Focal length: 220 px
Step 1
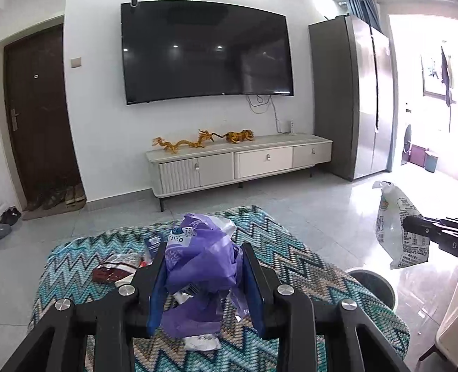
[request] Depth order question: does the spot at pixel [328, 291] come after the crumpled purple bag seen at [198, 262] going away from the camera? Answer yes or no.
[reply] Yes
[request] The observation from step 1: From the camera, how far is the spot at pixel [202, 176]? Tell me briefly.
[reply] 1.64 m from the camera.
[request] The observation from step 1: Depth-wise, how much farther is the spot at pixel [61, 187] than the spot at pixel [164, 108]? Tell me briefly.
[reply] 0.25 m, approximately.
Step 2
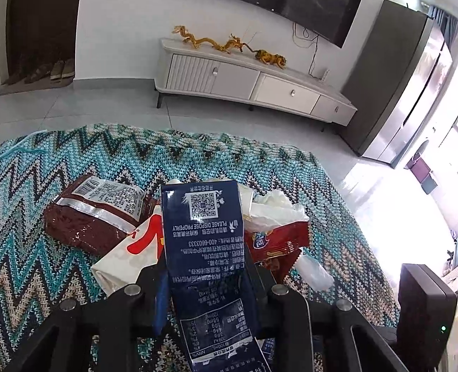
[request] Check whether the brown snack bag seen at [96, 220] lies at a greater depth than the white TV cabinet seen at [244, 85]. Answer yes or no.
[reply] No
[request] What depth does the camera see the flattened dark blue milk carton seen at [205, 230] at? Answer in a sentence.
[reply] I'd estimate 0.10 m.
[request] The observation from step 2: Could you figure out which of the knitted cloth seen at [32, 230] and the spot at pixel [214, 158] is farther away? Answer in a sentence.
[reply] The spot at pixel [214, 158] lies farther out.
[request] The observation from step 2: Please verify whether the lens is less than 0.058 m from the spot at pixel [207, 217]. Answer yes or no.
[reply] No
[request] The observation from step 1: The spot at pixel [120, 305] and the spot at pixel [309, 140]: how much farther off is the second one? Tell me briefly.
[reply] Estimated 1.96 m.
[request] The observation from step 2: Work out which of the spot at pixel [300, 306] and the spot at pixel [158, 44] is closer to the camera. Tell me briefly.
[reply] The spot at pixel [300, 306], by the look of it.
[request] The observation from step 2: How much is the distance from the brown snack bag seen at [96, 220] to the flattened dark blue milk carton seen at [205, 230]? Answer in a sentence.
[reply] The distance is about 0.13 m.
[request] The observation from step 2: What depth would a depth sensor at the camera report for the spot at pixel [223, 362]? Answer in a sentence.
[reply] It's roughly 0.09 m from the lens.
